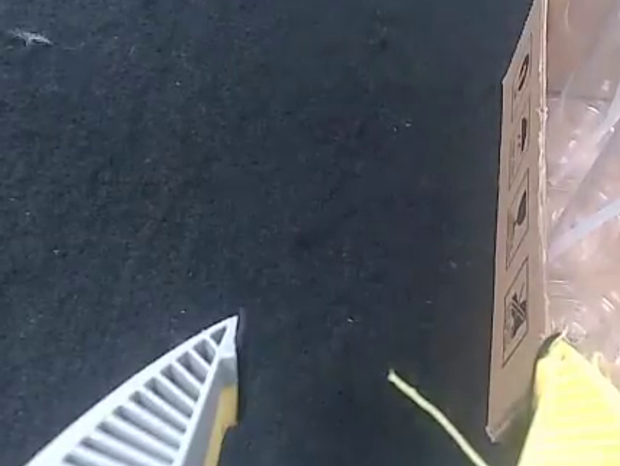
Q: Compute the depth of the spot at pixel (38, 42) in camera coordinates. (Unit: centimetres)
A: 26 centimetres
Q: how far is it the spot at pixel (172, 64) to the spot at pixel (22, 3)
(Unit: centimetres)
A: 7 centimetres
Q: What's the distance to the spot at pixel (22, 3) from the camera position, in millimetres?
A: 272 millimetres
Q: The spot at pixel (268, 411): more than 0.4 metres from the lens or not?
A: nope
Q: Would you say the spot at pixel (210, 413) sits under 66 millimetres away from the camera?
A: nope
